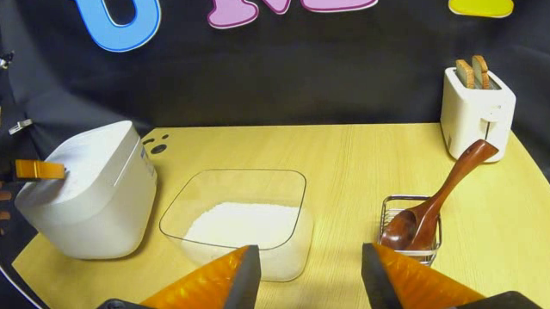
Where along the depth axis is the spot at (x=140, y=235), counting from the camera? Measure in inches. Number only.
17.7
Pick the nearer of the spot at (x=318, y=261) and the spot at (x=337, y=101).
spot at (x=318, y=261)
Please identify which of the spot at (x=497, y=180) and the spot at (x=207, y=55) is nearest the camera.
spot at (x=497, y=180)
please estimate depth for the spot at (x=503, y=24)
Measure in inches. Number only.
14.8
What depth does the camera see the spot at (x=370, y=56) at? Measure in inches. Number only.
21.1
